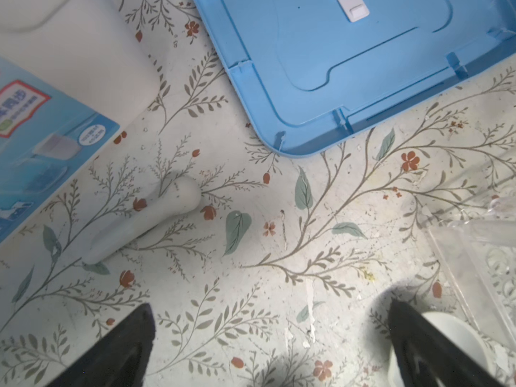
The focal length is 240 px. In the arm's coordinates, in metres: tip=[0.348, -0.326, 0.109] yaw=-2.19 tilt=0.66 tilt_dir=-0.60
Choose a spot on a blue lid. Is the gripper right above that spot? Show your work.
Blue lid: at (325, 74)
Going straight down, the gripper lands at: (271, 274)
Offset right in the picture: about 0.047 m
Offset up in the picture: about 0.151 m
Picture right, in the arm's axes = (cos(yaw), sin(yaw)) = (cos(-2.19), sin(-2.19)) = (-0.580, -0.814)
Picture up, in the arm's axes = (-sin(yaw), cos(yaw)) = (0.814, -0.580)
Move = offset right * picture right + offset up * picture up = 0.047 * (-0.580, -0.814) + 0.151 * (0.814, -0.580) = (0.096, -0.126) m
Goal = tip + move = (0.348, -0.326) + (0.096, -0.126) = (0.444, -0.452) m
Distance to move = sqrt(0.096^2 + (-0.126)^2) = 0.158 m
Lined up (within 0.02 m)? 0.158 >= 0.02, so no
